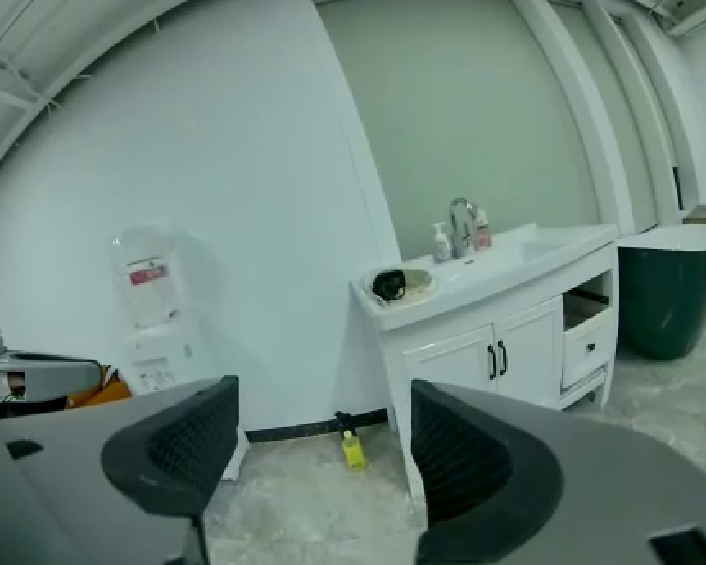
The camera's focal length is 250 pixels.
Find the depth of point column 523, row 302. Around 700 mm.
How much farther than the bag at pixel column 395, row 284 is point column 285, row 442 from the camera? Around 453 mm.
What's the range from the camera to point column 269, row 46? Around 910 mm.
Does point column 213, row 164 fall at a range of less than 500 mm from the camera? No.
Estimate the camera's range to point column 302, row 248. Around 1109 mm.
In this image, which is closer: point column 362, row 261 or point column 513, row 352? Point column 513, row 352.
